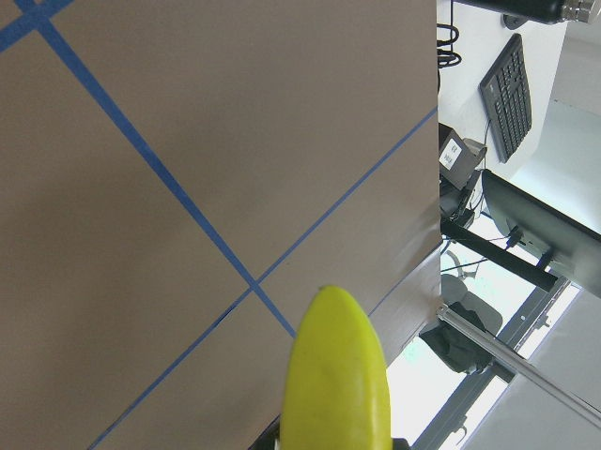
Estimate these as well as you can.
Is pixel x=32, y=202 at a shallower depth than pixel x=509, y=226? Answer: Yes
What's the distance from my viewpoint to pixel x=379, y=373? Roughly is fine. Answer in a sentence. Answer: The camera is separated from pixel x=379, y=373 by 10 inches.
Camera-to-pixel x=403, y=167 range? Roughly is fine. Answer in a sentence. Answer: Along the camera's viewing axis, pixel x=403, y=167 is 28 inches out.
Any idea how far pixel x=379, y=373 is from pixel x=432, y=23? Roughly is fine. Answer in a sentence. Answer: As the crow flies, pixel x=379, y=373 to pixel x=432, y=23 is 19 inches.
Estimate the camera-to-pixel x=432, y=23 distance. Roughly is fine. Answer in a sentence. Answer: Measured from the camera, pixel x=432, y=23 is 22 inches away.
